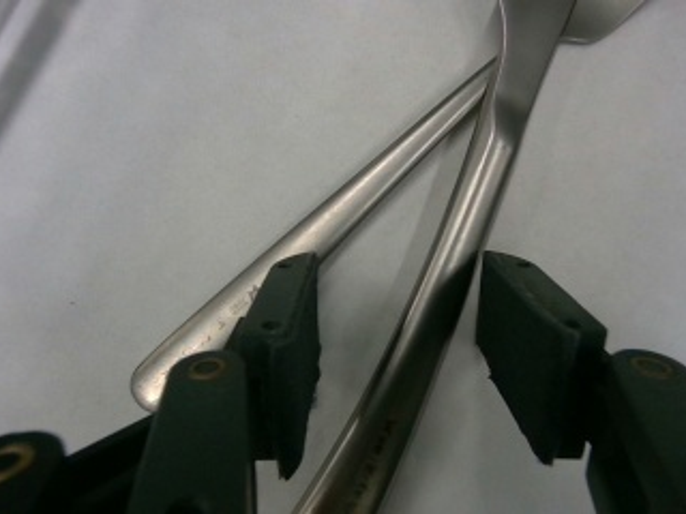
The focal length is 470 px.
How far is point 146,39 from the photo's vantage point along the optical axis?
0.382ft

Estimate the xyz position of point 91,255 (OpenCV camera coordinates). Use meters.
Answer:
(-0.060, 0.000, 0.113)

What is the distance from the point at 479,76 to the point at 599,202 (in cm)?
4.3

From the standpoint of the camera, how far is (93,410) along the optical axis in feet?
0.360

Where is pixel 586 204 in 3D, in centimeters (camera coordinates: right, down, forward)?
(6.0, -1.3, 11.1)

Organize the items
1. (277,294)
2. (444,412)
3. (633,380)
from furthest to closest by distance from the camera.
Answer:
(444,412)
(277,294)
(633,380)

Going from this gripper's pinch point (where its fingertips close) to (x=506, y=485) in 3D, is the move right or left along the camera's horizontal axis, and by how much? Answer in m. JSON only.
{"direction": "right", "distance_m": 0.024}

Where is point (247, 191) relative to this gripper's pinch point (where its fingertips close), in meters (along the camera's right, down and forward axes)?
(-0.037, -0.023, 0.000)

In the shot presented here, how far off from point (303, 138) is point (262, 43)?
2.6cm

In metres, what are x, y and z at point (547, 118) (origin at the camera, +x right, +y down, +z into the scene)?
(0.051, -0.034, 0.113)

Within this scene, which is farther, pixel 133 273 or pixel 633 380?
pixel 133 273

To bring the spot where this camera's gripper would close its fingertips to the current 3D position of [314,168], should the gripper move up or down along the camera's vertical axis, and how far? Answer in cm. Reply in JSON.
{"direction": "up", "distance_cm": 2.9}

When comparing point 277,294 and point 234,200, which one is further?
point 234,200

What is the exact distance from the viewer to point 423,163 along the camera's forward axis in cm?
11.2

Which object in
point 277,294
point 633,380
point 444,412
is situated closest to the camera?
point 633,380

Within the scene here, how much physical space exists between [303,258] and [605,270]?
0.073 meters

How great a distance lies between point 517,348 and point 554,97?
2.75 inches

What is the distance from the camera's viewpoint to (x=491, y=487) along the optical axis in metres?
0.107

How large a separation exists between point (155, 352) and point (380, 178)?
0.067 meters

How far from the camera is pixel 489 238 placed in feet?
0.365

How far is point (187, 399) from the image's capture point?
60 mm

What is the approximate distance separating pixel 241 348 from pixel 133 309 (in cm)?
5.4

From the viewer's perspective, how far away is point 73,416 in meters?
0.110

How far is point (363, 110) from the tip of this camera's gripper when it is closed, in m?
0.045

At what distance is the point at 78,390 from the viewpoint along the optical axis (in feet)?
0.362

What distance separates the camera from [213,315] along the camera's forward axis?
4.33 inches

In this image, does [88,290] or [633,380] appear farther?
[88,290]
